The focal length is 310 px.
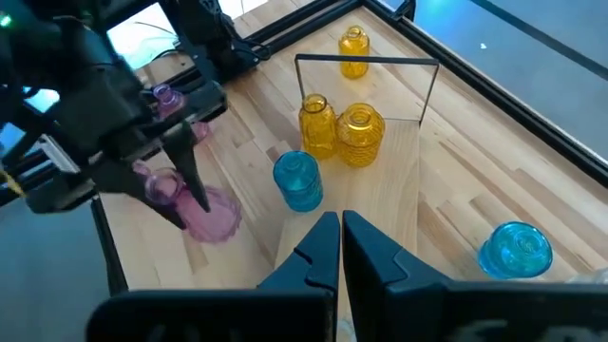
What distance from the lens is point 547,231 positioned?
46.5cm

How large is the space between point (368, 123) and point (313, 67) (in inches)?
12.34

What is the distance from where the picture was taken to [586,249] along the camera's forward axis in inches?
17.57

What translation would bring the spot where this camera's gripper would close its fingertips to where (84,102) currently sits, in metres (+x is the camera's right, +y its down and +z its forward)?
(-0.171, -0.067, 0.107)

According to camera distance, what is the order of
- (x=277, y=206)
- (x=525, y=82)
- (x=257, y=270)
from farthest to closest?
(x=525, y=82)
(x=277, y=206)
(x=257, y=270)

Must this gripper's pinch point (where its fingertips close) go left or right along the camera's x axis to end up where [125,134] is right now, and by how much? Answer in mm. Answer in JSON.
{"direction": "left", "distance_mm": 163}

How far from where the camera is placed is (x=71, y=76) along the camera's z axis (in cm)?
24.8

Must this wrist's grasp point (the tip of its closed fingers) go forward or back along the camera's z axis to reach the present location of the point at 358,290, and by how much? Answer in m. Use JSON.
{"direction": "back", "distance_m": 0.030}

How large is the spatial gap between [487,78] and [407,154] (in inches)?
10.15

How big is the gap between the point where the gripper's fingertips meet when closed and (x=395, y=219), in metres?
0.372

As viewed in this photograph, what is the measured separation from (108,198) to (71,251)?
11.0 cm

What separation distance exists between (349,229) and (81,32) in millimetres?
296

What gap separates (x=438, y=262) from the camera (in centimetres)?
46.5

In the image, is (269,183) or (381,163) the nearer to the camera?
(381,163)

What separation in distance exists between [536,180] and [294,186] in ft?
1.323

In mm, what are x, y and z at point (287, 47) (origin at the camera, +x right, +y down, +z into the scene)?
(-52, -290, 724)

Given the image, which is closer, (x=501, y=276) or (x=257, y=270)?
(x=501, y=276)

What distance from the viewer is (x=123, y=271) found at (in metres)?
0.520

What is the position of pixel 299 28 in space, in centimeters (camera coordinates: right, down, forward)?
(-2.4, -34.3, 73.6)

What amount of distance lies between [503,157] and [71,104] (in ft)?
1.949

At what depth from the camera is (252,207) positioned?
546 mm

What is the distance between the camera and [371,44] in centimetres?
69.5

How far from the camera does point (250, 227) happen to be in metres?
0.529

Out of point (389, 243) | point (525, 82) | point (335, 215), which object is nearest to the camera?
point (389, 243)

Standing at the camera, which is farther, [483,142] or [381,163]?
[483,142]

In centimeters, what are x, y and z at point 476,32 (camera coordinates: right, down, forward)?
(99.7, -82.7, 182.6)

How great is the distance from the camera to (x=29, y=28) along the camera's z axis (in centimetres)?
21.4
